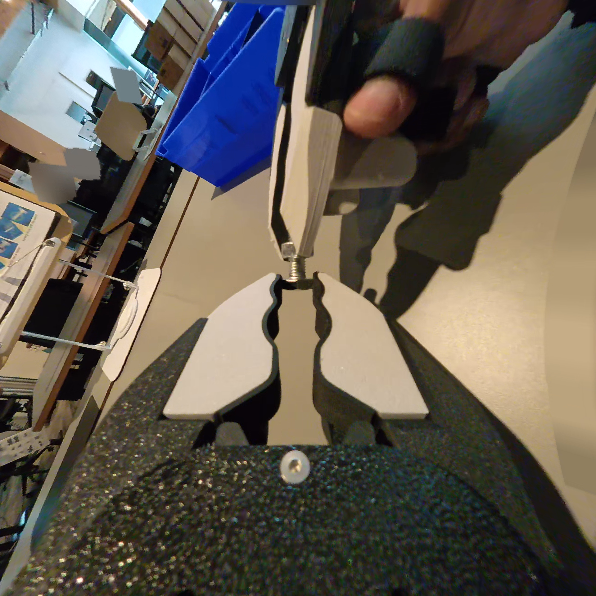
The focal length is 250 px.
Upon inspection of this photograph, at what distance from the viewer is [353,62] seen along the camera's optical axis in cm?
9.6

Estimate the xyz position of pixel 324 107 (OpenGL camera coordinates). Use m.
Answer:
(0.010, 0.070, -0.092)

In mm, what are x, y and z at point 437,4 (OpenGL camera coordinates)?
(51, 108, -92)

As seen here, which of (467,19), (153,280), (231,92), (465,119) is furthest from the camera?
(153,280)

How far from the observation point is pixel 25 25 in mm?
4769

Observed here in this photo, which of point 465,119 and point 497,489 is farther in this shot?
point 465,119

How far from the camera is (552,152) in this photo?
13.2 cm

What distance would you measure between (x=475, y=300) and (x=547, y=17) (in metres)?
0.124

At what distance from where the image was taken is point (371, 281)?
0.178m

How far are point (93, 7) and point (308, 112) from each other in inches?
335.49

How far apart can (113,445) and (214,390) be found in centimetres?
2.4

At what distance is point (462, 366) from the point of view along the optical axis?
12.6cm

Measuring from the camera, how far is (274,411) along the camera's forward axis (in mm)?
77

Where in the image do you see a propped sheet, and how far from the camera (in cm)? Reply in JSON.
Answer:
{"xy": [19, 232], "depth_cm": 44.2}

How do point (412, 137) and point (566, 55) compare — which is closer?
point (412, 137)

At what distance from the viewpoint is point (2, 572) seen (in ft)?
5.723

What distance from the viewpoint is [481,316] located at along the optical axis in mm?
128

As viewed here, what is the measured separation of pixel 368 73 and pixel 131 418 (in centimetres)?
13.4

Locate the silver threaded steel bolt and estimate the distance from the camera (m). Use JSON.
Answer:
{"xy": [295, 269], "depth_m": 0.127}
